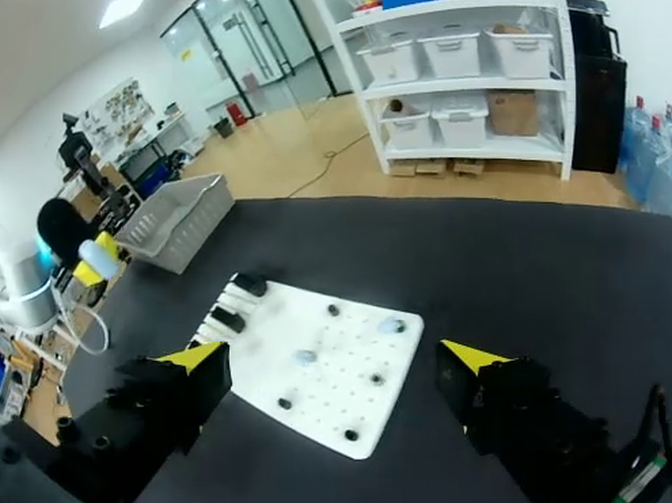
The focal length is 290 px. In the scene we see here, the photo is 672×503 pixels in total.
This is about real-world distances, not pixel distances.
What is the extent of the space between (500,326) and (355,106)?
304.8 cm

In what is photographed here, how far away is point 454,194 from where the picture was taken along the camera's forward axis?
1.45 meters

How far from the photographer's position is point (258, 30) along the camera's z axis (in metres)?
2.86

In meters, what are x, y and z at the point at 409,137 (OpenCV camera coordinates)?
(0.417, -0.653, 1.516)

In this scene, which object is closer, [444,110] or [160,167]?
[444,110]

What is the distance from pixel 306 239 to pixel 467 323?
0.27 metres

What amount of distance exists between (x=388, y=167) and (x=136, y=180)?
322.2 cm

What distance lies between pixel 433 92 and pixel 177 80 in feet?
13.52

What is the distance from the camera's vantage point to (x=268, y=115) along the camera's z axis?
12.471ft

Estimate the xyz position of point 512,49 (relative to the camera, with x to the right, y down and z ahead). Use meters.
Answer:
(0.750, -0.865, 0.821)

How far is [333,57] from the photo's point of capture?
2934mm

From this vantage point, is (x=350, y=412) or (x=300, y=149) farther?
(x=300, y=149)

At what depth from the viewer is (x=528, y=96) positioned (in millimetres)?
1088

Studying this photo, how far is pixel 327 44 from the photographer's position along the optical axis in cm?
278.2

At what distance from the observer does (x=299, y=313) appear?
344 millimetres

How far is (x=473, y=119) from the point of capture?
4.106 feet

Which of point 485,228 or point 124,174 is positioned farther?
point 124,174

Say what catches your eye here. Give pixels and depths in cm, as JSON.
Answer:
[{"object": "box", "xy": [185, 217], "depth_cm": 50.6}]
